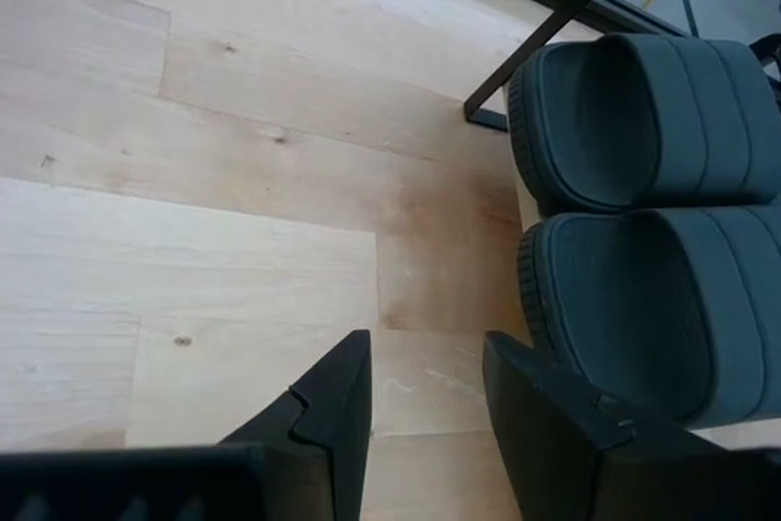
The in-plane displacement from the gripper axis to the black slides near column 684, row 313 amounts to 10.5 cm to the right and 2.3 cm down.
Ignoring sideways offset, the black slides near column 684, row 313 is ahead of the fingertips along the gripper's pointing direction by 6.6 cm.
